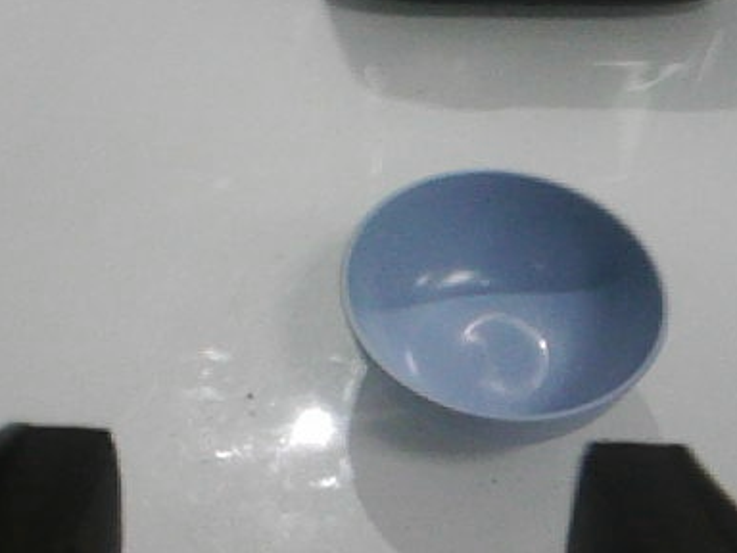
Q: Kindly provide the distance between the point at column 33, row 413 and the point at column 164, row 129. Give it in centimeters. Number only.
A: 19.1
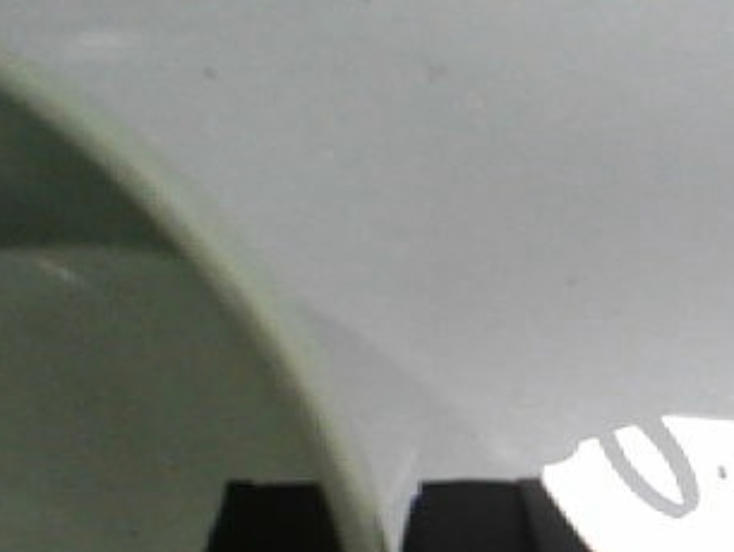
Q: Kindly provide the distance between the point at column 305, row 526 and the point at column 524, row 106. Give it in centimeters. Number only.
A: 9.2
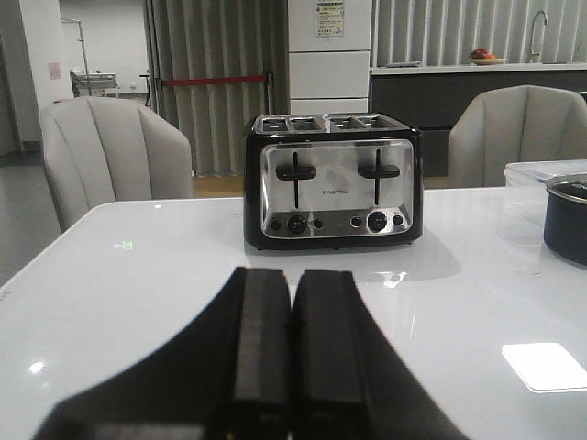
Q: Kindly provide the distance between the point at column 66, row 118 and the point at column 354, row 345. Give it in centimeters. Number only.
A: 152.6
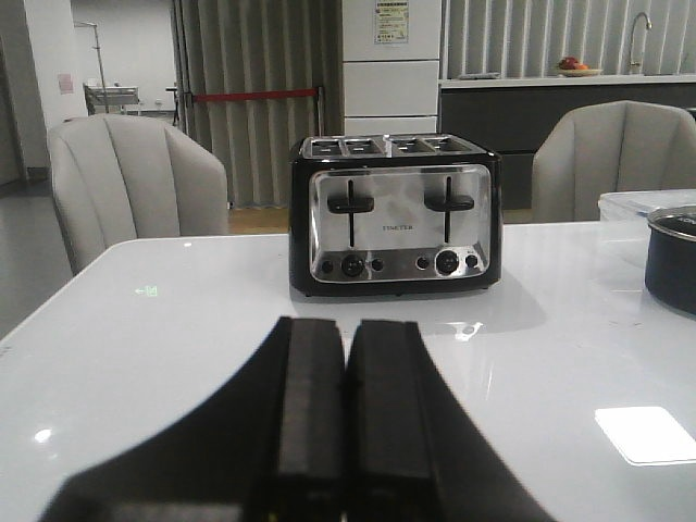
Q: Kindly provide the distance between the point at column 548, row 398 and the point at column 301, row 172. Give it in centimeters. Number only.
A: 34.6
